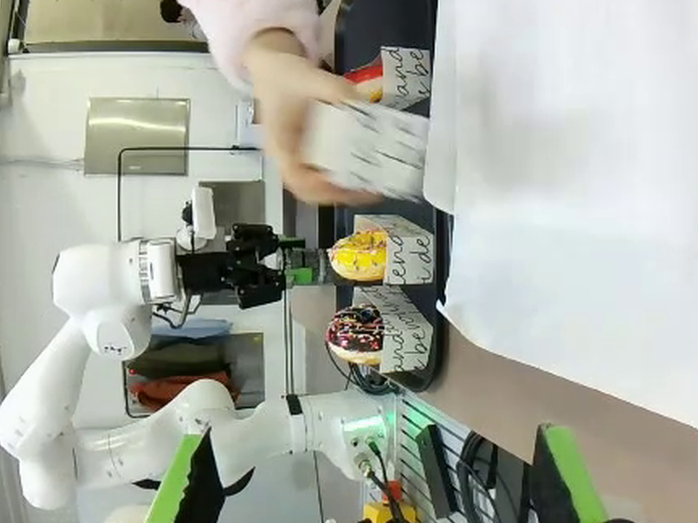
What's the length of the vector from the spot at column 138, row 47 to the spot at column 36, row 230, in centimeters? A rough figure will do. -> 134 centimeters or so.
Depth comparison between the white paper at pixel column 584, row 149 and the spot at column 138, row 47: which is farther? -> The spot at column 138, row 47.
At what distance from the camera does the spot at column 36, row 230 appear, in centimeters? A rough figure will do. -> About 333 centimeters from the camera.
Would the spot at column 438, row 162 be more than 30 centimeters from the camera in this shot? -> Yes.
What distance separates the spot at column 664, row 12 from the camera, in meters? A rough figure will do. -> Looks like 0.27 meters.
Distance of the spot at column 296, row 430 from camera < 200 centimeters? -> Yes.
